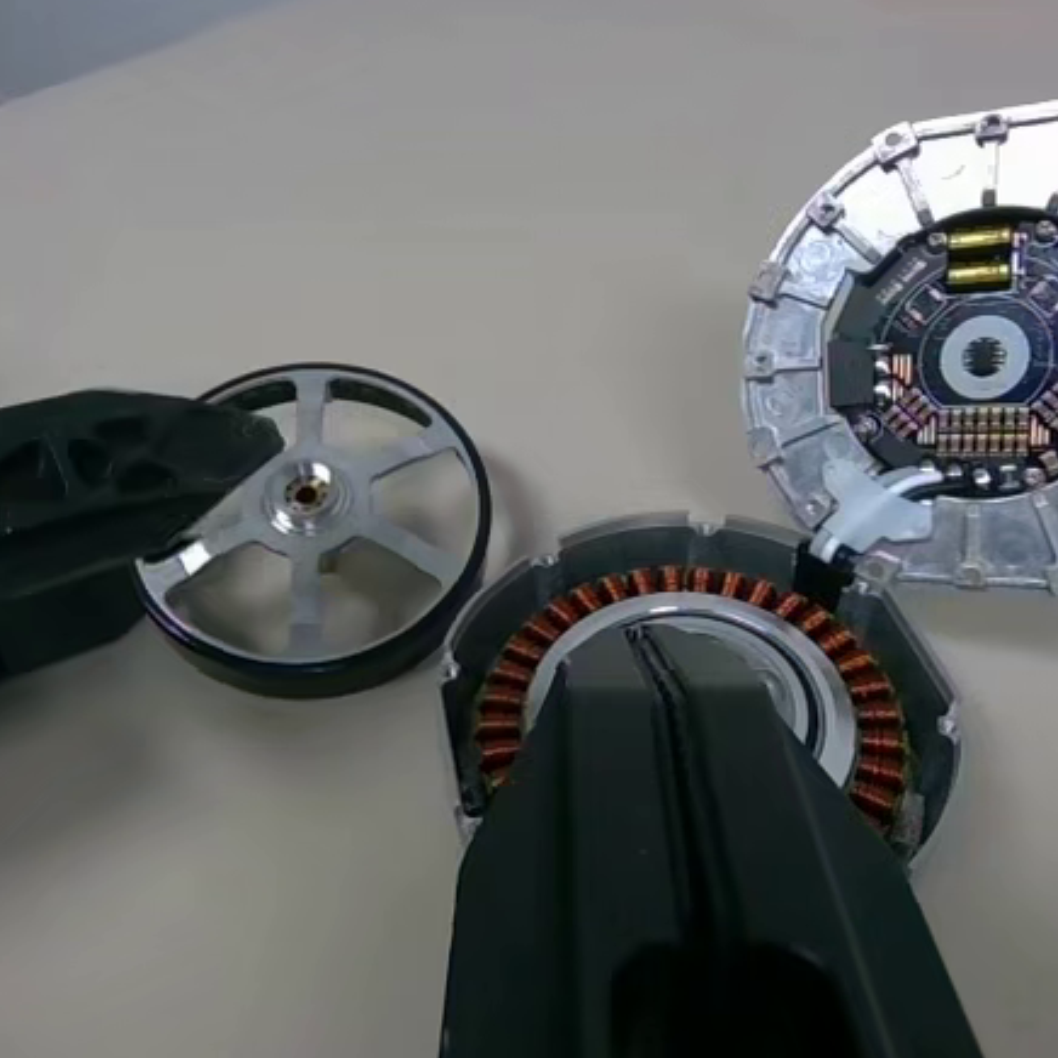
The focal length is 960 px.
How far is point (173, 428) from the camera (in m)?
0.161
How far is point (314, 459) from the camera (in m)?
0.214
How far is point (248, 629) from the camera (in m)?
0.211
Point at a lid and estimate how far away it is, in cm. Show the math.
Pixel: (1015, 333)
Opposite edges: (1006, 586), (1026, 108)
Size in pixels = √((1026 - 1006)² + (586 - 108)²) = 478 px
True size ≈ 8.5 cm
Distance = focal length · true size / size in pixels = 960 · 8.5 / 478 = 17.1 cm
